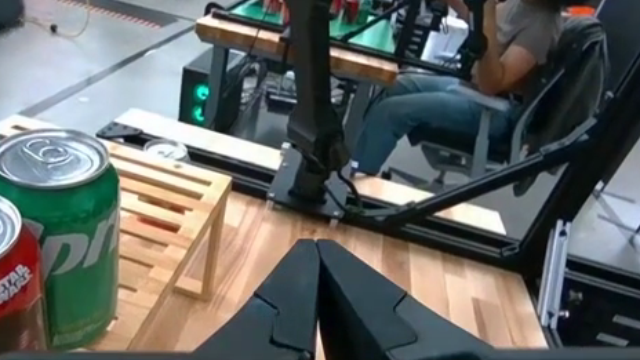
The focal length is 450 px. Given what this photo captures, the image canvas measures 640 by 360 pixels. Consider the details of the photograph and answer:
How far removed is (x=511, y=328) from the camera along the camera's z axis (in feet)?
2.049

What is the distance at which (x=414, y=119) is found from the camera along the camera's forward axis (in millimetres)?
1947

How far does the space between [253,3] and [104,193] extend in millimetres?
2024

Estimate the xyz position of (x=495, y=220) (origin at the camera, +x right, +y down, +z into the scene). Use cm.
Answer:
(33.0, 7.6, 88.0)

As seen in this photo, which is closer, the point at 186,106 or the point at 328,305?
the point at 328,305

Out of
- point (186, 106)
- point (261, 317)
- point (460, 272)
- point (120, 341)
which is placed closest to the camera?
point (261, 317)

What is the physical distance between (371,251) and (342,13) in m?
1.502

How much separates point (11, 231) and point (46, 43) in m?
3.825

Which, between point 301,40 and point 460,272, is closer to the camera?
point 301,40

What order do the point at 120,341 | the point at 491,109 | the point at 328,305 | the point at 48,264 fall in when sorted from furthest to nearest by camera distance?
the point at 491,109 → the point at 120,341 → the point at 48,264 → the point at 328,305

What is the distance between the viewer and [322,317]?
9.0cm

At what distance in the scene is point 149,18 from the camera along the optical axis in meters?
4.319

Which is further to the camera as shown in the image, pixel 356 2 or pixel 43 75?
pixel 43 75

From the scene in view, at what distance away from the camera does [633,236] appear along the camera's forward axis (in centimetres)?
274.0

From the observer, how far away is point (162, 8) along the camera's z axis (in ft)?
15.007

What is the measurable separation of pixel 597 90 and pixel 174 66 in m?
2.749

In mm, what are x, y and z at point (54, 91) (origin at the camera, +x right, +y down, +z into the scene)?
(-1675, -558, 2662)

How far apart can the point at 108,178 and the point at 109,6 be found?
496.5 centimetres

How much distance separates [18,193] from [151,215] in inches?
7.53

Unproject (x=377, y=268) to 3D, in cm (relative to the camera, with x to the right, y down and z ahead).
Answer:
(8.1, 12.9, 66.2)

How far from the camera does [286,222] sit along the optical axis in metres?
0.704

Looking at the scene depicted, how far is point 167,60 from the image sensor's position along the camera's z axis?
3.477 metres

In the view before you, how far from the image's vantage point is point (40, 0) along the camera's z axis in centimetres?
404.0
